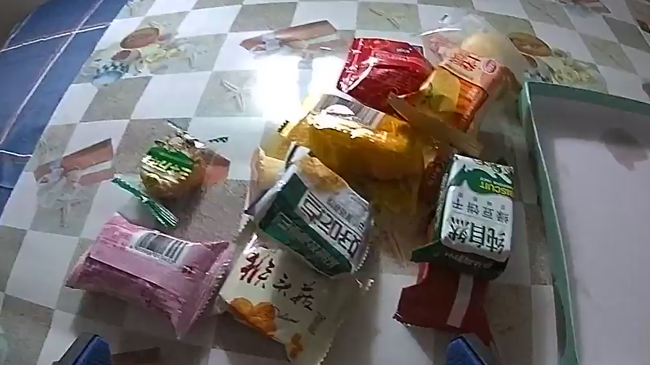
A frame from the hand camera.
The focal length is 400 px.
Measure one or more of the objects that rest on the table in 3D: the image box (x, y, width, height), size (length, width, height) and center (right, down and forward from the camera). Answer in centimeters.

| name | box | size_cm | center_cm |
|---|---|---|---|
| pink snack package | [66, 214, 167, 123] | [10.3, 6.0, 3.7] | [-11.4, 5.5, 22.9] |
| gold green wrapped candy | [139, 140, 67, 59] | [4.7, 4.0, 2.3] | [-11.5, -0.7, 27.9] |

